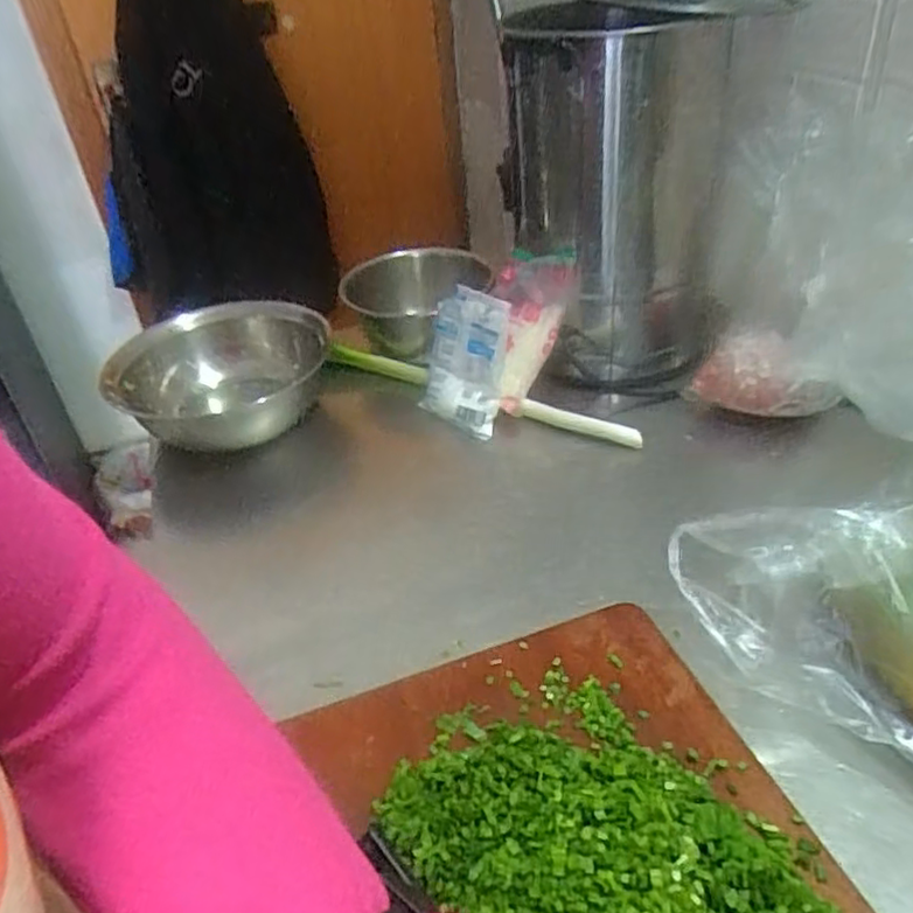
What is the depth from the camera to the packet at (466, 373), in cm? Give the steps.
Opposite edges: (479, 291), (459, 427)
True size parallel to the image plane ≈ 16.1 cm
Apparent size = sqrt((479 - 459)^2 + (427 - 291)^2) = 137 px
Focal length ≈ 760 px
Distance from the camera = focal length * true size / apparent size = 760 * 16.1 / 137 = 89.3 cm
